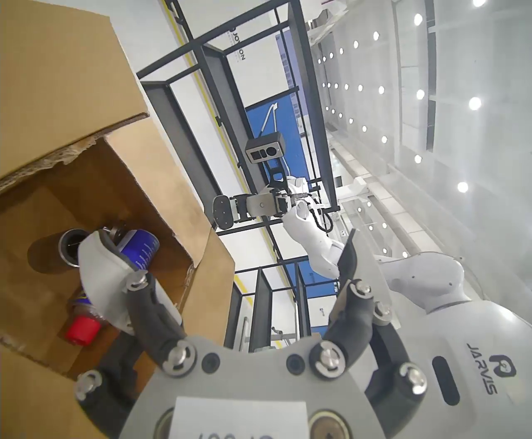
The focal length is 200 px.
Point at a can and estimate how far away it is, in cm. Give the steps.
Pixel: (139, 244)
Edges: (124, 235), (153, 256)
Apparent span = √((153 − 124)² + (256 − 235)²) = 36 px
Actual span ≈ 4.9 cm
Distance from the camera = focal length × actual span / apparent span = 200 × 4.9 / 36 = 27.2 cm
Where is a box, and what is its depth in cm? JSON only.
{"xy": [85, 159], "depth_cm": 23.5}
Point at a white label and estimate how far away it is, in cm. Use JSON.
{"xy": [198, 418], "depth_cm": 4.5}
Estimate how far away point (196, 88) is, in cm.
249.8
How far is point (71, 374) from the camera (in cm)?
23.8
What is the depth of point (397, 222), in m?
4.795
